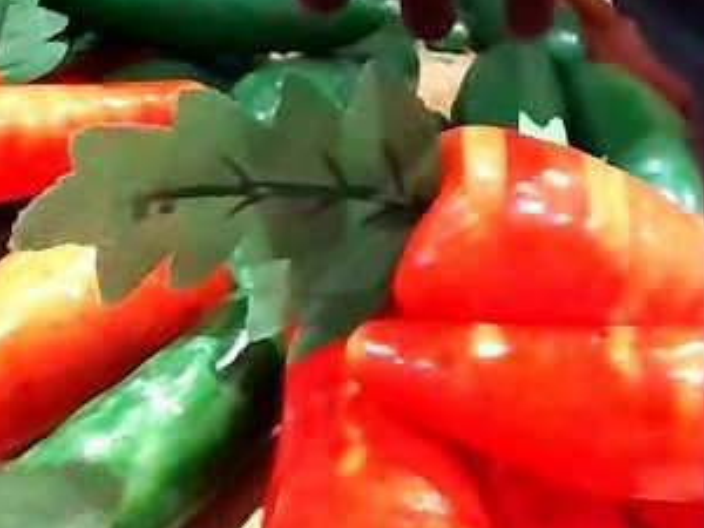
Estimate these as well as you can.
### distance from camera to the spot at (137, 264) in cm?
Its depth is about 13 centimeters.

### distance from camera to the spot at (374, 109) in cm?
Its depth is about 12 centimeters.

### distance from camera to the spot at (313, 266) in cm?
Its depth is about 13 centimeters.

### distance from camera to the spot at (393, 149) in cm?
Its depth is about 12 centimeters.

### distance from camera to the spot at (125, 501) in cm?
Its depth is about 14 centimeters.

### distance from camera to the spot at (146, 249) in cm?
Its depth is about 13 centimeters.

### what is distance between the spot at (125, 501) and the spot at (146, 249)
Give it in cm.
~4 centimeters

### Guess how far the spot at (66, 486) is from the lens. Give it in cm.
Roughly 9 centimeters from the viewpoint.

